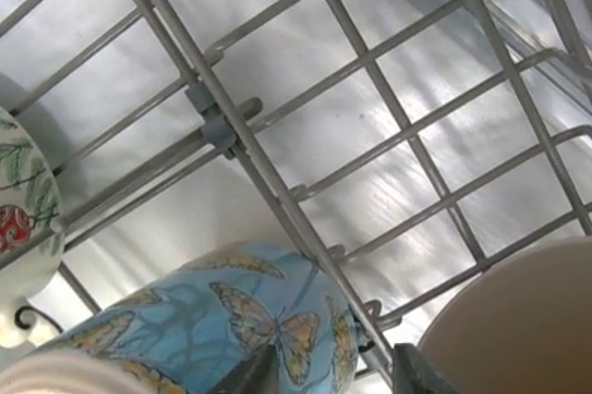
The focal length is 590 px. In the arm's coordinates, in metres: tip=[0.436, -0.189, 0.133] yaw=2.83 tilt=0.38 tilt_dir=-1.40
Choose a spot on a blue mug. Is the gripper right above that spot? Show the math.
Blue mug: at (162, 346)
Spot straight below the gripper: (381, 168)
Offset right in the picture ≈ -0.049 m
Offset up in the picture ≈ -0.016 m
Picture right, in the arm's axes = (cos(yaw), sin(yaw)) = (cos(2.83), sin(2.83)) = (-0.952, 0.307)
Picture up, in the arm's axes = (-sin(yaw), cos(yaw)) = (-0.307, -0.952)
Move = offset right × picture right + offset up × picture up = -0.049 × (-0.952, 0.307) + (-0.016) × (-0.307, -0.952) = (0.052, 0.000) m
Goal = tip + move = (0.436, -0.189) + (0.052, 0.000) = (0.488, -0.189) m
Distance to move = √(0.052² + 0.000²) = 0.052 m
Lined up (within 0.02 m)? 0.052 ≥ 0.02, so no
